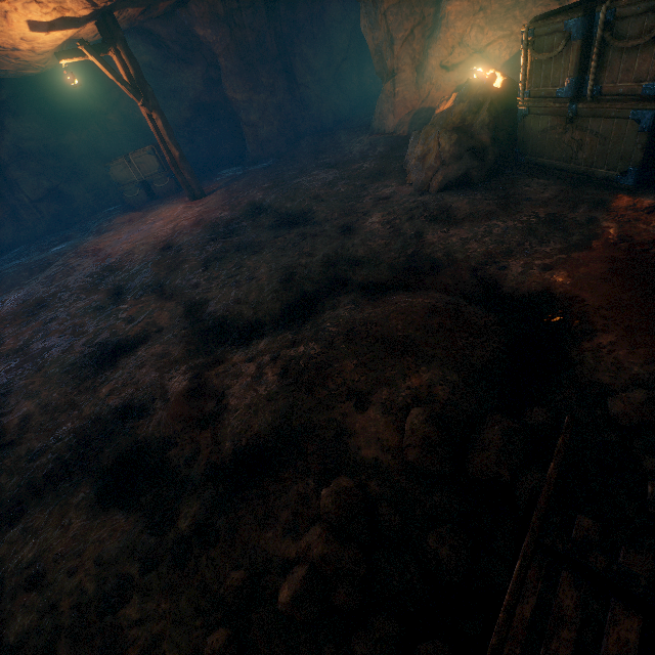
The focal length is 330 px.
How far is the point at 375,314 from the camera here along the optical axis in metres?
3.36

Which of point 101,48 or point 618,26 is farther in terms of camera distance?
point 101,48

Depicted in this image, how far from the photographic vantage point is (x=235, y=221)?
795 cm

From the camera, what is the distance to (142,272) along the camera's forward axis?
6.71 m

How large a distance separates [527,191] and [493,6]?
560 centimetres

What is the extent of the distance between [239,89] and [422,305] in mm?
12828

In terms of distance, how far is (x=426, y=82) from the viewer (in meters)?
8.54

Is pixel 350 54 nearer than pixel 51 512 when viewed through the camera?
No

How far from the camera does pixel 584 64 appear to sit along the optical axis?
13.3 feet

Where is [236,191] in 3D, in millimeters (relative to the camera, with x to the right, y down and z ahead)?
(-2800, -4192, 10125)

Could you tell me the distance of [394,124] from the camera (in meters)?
9.45

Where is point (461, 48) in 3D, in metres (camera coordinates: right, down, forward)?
(3.12, -6.52, 7.66)

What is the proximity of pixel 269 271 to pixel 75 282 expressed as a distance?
550cm

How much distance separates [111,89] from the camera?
45.7 feet

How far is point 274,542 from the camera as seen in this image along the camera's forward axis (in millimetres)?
1969

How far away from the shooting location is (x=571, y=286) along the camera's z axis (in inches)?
114

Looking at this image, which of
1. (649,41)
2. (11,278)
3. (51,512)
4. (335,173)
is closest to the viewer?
(51,512)

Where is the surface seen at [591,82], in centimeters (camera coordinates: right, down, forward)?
(312, -291, 388)

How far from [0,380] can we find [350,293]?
525 cm

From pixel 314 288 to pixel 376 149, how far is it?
6.64m

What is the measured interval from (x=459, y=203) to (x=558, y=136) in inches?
62.0

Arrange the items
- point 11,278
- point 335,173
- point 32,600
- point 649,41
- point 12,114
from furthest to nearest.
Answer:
point 12,114, point 11,278, point 335,173, point 649,41, point 32,600

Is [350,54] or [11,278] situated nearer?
[11,278]
